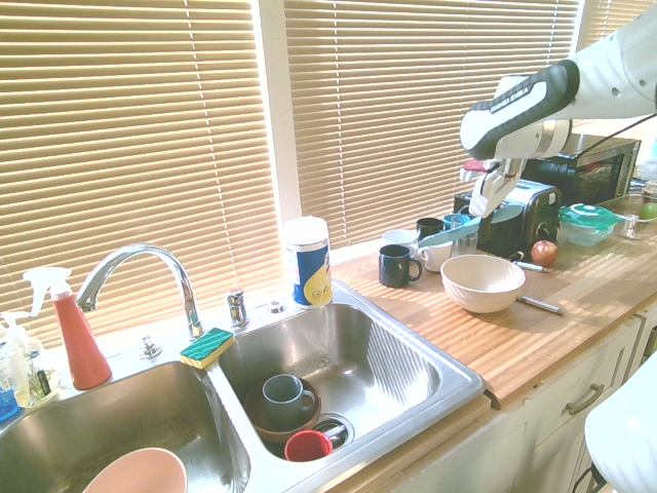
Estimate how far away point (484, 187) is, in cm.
77.0
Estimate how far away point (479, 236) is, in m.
0.91
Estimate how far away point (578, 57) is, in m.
0.49
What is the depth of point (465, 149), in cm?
69.8
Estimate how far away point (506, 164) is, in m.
0.78
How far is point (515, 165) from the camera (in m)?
0.78
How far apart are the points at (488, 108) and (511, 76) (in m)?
0.14
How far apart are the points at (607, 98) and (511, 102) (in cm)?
12.9
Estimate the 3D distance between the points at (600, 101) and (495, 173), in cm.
31.6
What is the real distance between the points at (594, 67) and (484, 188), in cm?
31.4
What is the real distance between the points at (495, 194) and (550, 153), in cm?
13.4
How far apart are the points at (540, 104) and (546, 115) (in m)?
0.02
